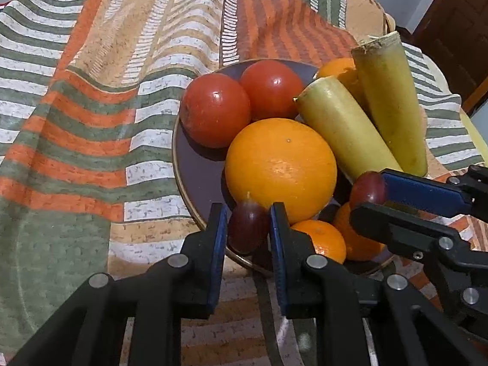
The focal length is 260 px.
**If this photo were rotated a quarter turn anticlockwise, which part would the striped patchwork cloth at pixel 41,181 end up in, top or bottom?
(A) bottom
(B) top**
A

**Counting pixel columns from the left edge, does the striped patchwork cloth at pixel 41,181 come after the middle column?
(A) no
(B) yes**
A

